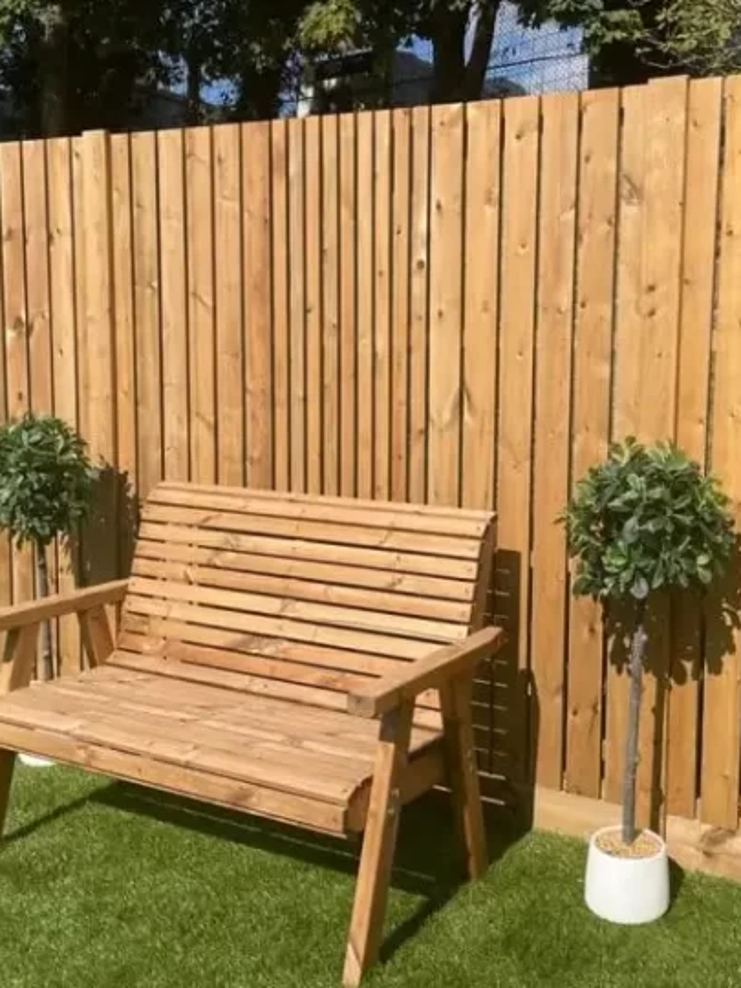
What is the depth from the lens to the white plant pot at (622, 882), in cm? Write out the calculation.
Edges: (620, 826), (621, 925)
Real span parallel to the image plane ~ 25.9 cm
Apparent span = sqrt((621 - 620)**2 + (925 - 826)**2) = 99 px
Focal length ~ 1190 px
Depth = focal length * real span / apparent span = 1190 * 25.9 / 99 = 311.3 cm
